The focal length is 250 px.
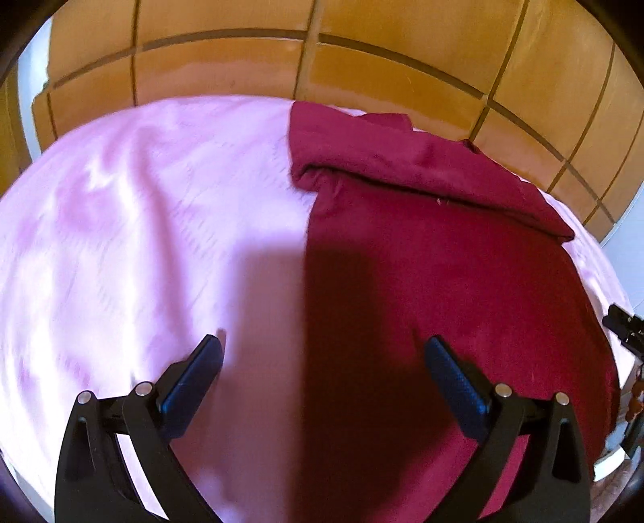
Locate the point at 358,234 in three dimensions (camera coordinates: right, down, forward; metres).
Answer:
(0.024, -0.023, 0.162)

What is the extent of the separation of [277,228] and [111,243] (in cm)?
12.5

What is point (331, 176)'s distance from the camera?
0.188 meters

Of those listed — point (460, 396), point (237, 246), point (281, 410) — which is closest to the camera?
point (460, 396)

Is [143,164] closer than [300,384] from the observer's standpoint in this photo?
No

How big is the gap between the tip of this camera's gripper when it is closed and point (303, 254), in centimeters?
5.1

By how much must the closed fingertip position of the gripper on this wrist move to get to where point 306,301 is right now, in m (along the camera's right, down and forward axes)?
(-0.008, -0.017, 0.002)

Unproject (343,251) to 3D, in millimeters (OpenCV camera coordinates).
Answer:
(14, -11, 154)

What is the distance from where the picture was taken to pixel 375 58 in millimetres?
325

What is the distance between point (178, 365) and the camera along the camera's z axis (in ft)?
0.257

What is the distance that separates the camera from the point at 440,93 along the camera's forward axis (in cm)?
36.3

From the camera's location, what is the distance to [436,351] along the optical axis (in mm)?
98

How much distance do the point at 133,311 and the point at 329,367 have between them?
10.9 centimetres

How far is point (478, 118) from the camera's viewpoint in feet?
1.268

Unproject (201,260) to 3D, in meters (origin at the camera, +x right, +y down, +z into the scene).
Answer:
(-0.074, -0.005, 0.139)

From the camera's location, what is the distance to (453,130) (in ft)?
1.395

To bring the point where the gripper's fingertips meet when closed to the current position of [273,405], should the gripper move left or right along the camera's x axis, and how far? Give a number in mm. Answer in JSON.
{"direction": "left", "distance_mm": 21}

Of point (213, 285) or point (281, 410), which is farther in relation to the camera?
point (213, 285)

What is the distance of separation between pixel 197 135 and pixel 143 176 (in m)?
0.099

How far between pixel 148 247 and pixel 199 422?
110 millimetres

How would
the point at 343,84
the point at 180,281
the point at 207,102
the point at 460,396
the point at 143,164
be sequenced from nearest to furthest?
the point at 460,396 < the point at 180,281 < the point at 143,164 < the point at 207,102 < the point at 343,84

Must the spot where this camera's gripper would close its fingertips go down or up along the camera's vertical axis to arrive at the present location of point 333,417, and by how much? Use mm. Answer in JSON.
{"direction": "down", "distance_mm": 33}

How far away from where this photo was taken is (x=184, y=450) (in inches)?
2.90

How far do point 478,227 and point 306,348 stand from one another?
0.187 metres

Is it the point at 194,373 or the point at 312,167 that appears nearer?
the point at 194,373

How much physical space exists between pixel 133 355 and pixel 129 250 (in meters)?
0.074

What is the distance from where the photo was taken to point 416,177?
190 millimetres
